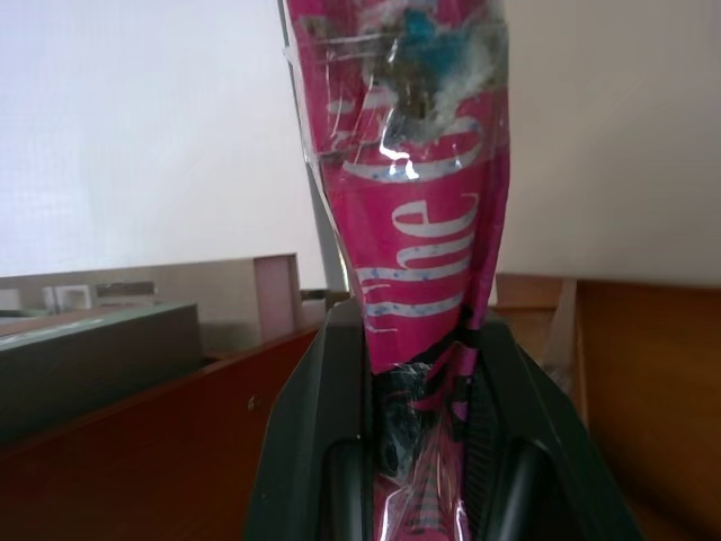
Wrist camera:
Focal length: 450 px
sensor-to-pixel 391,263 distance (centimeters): 6.0
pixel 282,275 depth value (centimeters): 23.5
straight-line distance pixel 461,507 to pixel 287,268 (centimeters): 17.9
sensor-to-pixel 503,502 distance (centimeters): 6.2
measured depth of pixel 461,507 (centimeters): 7.4
